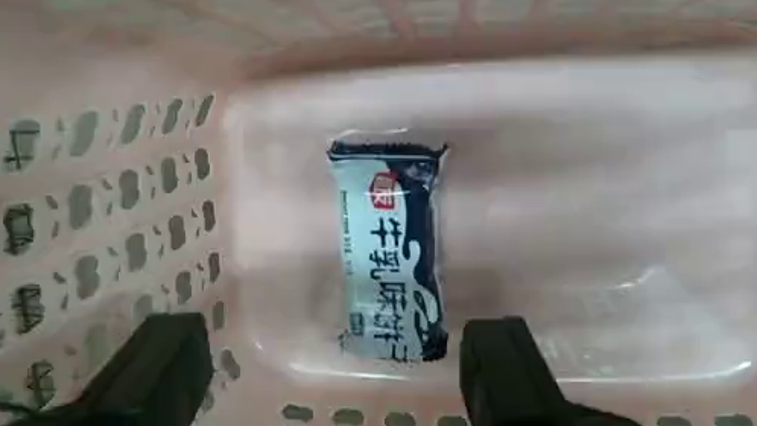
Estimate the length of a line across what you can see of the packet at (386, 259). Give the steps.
Real span: about 8.9 cm
Edges: (386, 358), (387, 142)
Span in the image = sqrt((387 - 386)^2 + (358 - 142)^2) = 216 px
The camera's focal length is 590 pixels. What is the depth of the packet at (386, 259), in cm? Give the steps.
Depth = focal length * real span / span in the image = 590 * 8.9 / 216 = 24.3 cm
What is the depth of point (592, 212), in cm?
24.5
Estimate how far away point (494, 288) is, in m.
0.25
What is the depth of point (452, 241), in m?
0.25
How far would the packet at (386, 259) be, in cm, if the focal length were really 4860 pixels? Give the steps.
Depth = focal length * real span / span in the image = 4860 * 8.9 / 216 = 200.2 cm
